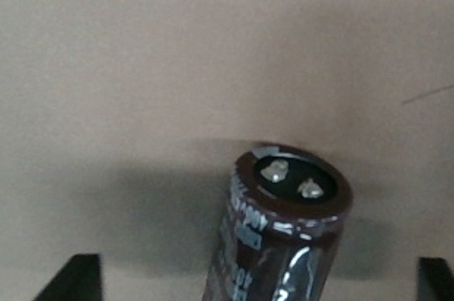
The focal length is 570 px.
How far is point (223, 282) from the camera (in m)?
0.140
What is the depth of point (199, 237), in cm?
16.2
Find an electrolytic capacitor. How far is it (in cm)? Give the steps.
Location: (277, 284)
Opposite edges: (212, 261), (323, 289)
Size in pixels = sqrt((323 - 212)^2 + (289 - 261)^2) = 114 px
Actual size ≈ 2.9 cm
Distance from the camera = focal length * actual size / size in pixels = 570 * 2.9 / 114 = 14.5 cm
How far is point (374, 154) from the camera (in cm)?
15.0
